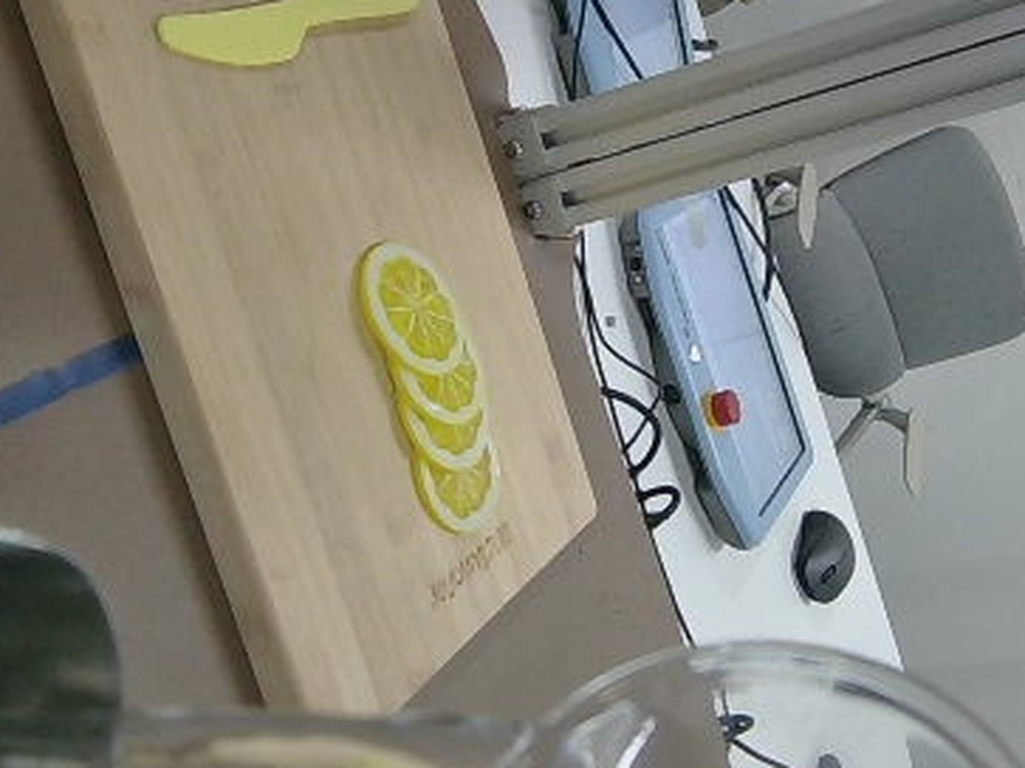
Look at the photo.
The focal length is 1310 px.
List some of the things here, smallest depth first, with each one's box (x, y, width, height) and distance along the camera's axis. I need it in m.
- lemon slice: [359, 243, 107, 133]; 0.531 m
- lemon slice: [398, 398, 93, 74]; 0.536 m
- lemon slice: [390, 353, 93, 73]; 0.539 m
- lemon slice: [415, 446, 85, 88]; 0.542 m
- black computer mouse: [793, 508, 63, 93]; 1.247 m

